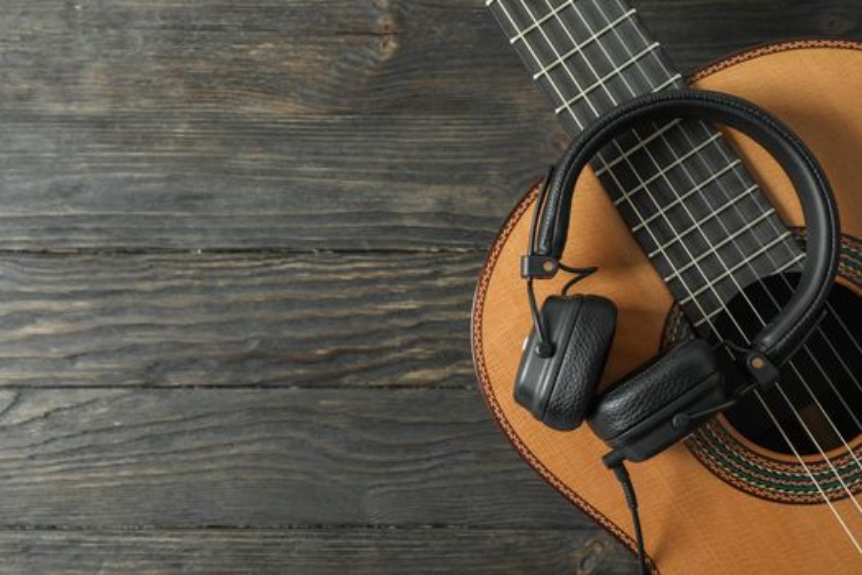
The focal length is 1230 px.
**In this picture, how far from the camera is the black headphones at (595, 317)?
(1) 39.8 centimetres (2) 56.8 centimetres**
(2)

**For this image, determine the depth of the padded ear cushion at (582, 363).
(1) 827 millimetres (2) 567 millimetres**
(2)

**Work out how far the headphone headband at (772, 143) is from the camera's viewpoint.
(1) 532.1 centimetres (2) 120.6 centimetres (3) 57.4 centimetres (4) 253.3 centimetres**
(3)

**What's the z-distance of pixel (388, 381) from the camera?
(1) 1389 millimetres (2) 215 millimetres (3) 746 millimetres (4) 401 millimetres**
(3)

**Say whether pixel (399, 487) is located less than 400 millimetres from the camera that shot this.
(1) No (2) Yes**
(1)

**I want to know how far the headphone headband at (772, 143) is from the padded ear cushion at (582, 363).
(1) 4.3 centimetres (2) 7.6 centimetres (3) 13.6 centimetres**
(3)

